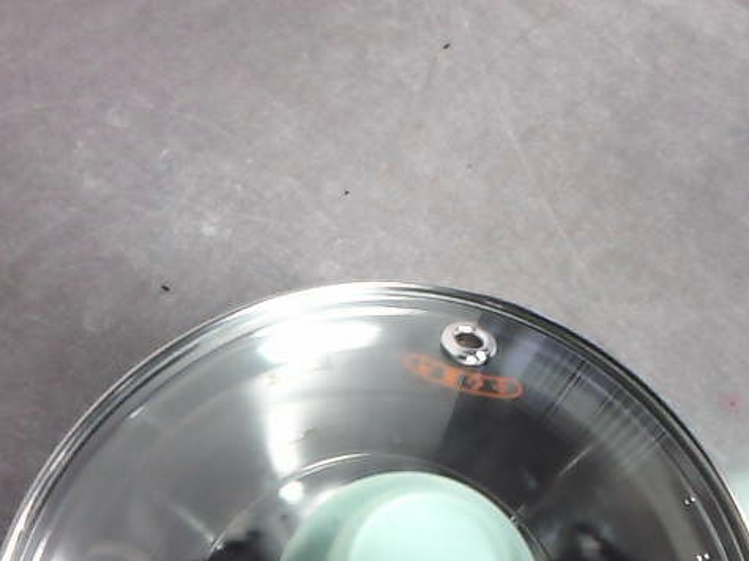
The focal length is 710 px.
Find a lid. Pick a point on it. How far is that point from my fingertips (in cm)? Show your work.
Where the fingertips would meet: at (419, 549), depth: about 12.3 cm
Lid: at (407, 391), depth: about 18.4 cm
Ahead = object depth - fingertip depth = 18.4 - 12.3 = 6.1 cm
Right of the fingertips: about -0.3 cm
Down from the fingertips: about -2.6 cm
Distance = sqrt(ahead^2 + right^2 + down^2) = sqrt(6.1^2 + (-0.3)^2 + (-2.6)^2) = 6.6 cm
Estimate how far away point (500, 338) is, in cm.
17.9
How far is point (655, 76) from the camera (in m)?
0.434
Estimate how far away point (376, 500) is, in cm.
11.3
